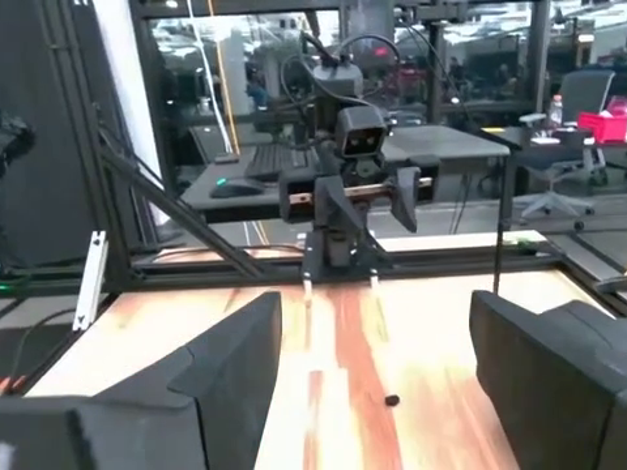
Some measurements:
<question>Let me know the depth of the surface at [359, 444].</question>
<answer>38.6 cm</answer>
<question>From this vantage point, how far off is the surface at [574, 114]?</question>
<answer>257.7 cm</answer>
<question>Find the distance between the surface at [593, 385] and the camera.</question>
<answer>5.9 cm</answer>
